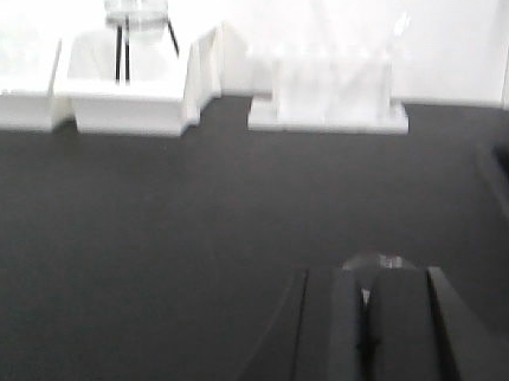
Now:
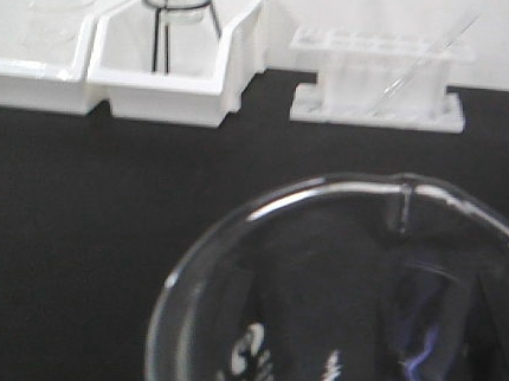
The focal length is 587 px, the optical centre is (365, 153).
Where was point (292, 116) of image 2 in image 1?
[250, 125]
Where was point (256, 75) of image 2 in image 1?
[213, 98]
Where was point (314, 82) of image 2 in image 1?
[268, 97]
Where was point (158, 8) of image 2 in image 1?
[119, 26]
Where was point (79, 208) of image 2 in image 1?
[50, 196]
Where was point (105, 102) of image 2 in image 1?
[71, 119]
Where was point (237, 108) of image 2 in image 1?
[197, 122]
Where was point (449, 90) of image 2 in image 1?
[392, 99]
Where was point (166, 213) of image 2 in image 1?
[134, 196]
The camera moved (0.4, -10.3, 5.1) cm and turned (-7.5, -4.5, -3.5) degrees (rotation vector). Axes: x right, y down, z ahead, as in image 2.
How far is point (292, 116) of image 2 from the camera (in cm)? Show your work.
In image 1: (250, 125)
Lens distortion: small
With the camera's turn undone = (250, 125) rotated by (7.5, 4.5, 3.5) degrees = (300, 42)
Shift in y = 42 - 116 = -74 px
Pixels from centre = 42 - 153 = -111 px
Depth = (focal length * move down - pixels from centre * move ahead) / shift = (587 * (-10.3) - (-111) * 5.1) / (-74) = (-6046.1 - (-566.1)) / (-74) = -5480 / (-74) = 74.1 cm
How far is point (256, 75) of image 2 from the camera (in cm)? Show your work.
In image 1: (213, 98)
Lens distortion: small
With the camera's turn undone = (213, 98) rotated by (7.5, 4.5, 3.5) degrees = (265, 13)
Shift in y = 13 - 75 = -62 px
Pixels from centre = 13 - 153 = -140 px
Depth = (focal length * move down - pixels from centre * move ahead) / shift = (587 * (-10.3) - (-140) * 5.1) / (-62) = (-6046.1 - (-714)) / (-62) = -5332.1 / (-62) = 86.0 cm
